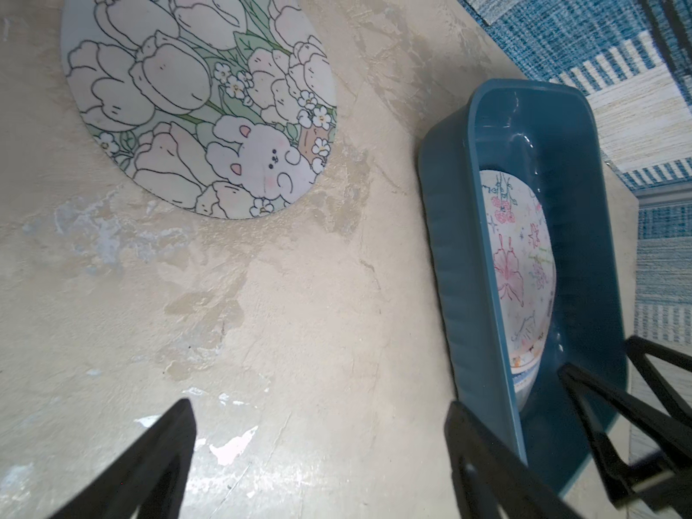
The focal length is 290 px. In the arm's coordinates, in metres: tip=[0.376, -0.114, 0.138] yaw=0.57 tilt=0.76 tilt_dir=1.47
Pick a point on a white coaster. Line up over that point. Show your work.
White coaster: at (203, 85)
Going straight down, the gripper lands at: (240, 349)
Offset right in the picture ≈ -0.030 m
Offset up in the picture ≈ 0.161 m
Picture right, in the arm's axes = (cos(yaw), sin(yaw)) = (cos(0.57), sin(0.57)) = (0.842, 0.540)
Picture up, in the arm's axes = (-sin(yaw), cos(yaw)) = (-0.540, 0.842)
Move = offset right × picture right + offset up × picture up = -0.030 × (0.842, 0.540) + 0.161 × (-0.540, 0.842) = (-0.112, 0.119) m
Goal = tip + move = (0.376, -0.114) + (-0.112, 0.119) = (0.264, 0.005) m
Distance to move = √((-0.112)² + 0.119²) = 0.163 m
Already lined up (within 0.02 m)? 0.163 ≥ 0.02, so no
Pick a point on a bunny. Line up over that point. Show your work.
Bunny: at (270, 168)
Going straight down, the gripper lands at: (240, 349)
Offset right in the picture ≈ 0.016 m
Offset up in the picture ≈ 0.118 m
Picture right, in the arm's axes = (cos(yaw), sin(yaw)) = (cos(0.57), sin(0.57)) = (0.842, 0.540)
Picture up, in the arm's axes = (-sin(yaw), cos(yaw)) = (-0.540, 0.842)
Move = offset right × picture right + offset up × picture up = 0.016 × (0.842, 0.540) + 0.118 × (-0.540, 0.842) = (-0.050, 0.108) m
Goal = tip + move = (0.376, -0.114) + (-0.050, 0.108) = (0.326, -0.006) m
Distance to move = √((-0.050)² + 0.108²) = 0.119 m
Already lined up (within 0.02 m)? 0.119 ≥ 0.02, so no
